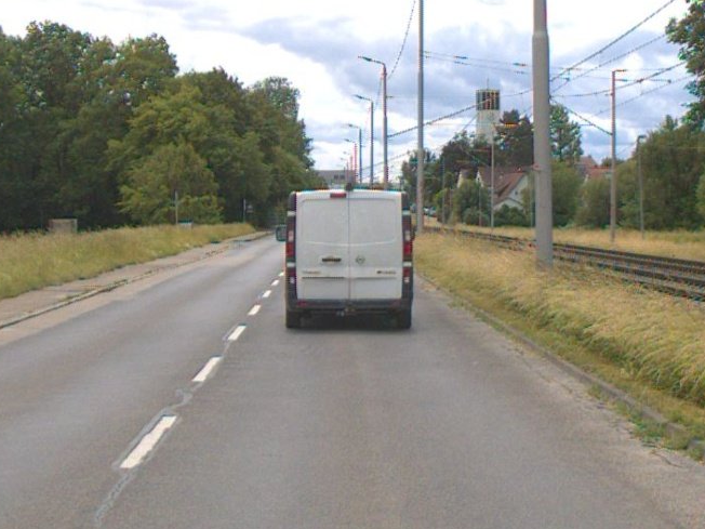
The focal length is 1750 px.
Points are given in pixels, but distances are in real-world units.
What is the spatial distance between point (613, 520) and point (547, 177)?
1469 cm

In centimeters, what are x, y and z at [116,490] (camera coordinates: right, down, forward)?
(-135, 123, 998)

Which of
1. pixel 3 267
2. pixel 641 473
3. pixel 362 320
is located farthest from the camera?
pixel 3 267

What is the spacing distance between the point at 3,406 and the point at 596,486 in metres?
6.43

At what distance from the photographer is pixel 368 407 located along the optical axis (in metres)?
14.6

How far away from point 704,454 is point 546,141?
1233 centimetres

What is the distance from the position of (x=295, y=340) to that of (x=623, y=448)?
425 inches

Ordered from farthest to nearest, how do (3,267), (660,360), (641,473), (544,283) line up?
(3,267) → (544,283) → (660,360) → (641,473)

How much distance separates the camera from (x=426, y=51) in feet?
184

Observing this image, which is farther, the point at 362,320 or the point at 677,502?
the point at 362,320

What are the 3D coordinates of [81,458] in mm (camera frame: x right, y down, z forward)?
(-1763, 1202, 11430)

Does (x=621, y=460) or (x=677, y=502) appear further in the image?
(x=621, y=460)

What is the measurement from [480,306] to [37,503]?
19.8 metres

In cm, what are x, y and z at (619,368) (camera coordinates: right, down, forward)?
(257, 96, 1680)

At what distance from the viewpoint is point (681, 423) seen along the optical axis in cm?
1286

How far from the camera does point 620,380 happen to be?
15.9 m

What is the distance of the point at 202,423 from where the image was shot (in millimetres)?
13178

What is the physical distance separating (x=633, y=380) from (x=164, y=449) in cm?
516

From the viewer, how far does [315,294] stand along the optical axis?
24179mm

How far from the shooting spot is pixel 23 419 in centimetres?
1400

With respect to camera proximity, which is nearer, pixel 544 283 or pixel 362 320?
pixel 544 283

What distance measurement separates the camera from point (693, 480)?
34.5ft

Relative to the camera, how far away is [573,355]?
61.7 ft
